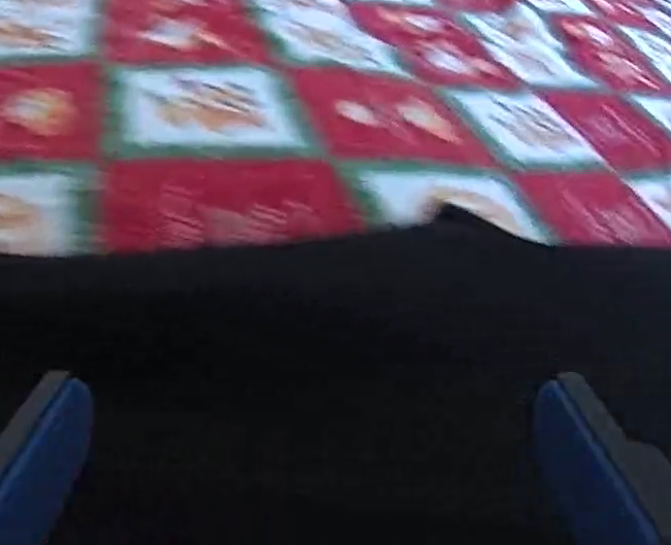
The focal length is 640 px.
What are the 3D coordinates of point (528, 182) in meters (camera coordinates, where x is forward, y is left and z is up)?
(0.308, -0.098, 0.044)

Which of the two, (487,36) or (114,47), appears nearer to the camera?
(114,47)

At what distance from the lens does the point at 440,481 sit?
0.507 ft

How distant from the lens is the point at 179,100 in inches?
11.21

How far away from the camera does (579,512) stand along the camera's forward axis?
0.089m

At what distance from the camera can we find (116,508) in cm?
13.1

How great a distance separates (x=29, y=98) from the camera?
26.2 cm

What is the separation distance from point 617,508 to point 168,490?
9.9 centimetres

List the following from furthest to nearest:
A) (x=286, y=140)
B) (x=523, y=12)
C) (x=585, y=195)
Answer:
(x=523, y=12) > (x=585, y=195) > (x=286, y=140)

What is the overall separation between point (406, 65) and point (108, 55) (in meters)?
0.189

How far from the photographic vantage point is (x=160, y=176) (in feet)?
0.782

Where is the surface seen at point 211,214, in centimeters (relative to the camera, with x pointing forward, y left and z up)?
(22.7, 4.5, 2.1)

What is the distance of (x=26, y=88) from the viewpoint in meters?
0.271

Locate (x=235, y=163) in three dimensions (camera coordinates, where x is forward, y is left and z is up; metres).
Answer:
(0.255, 0.041, 0.045)

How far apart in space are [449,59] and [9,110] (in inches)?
11.53

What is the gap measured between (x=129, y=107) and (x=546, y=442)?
0.780 ft

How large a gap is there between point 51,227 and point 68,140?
5.8cm

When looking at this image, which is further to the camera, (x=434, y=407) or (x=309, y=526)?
(x=434, y=407)

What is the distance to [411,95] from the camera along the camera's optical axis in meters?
0.350

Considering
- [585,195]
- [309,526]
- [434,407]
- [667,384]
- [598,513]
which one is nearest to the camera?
[598,513]

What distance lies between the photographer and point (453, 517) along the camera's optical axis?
0.148 metres

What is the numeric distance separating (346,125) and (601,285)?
0.468 ft
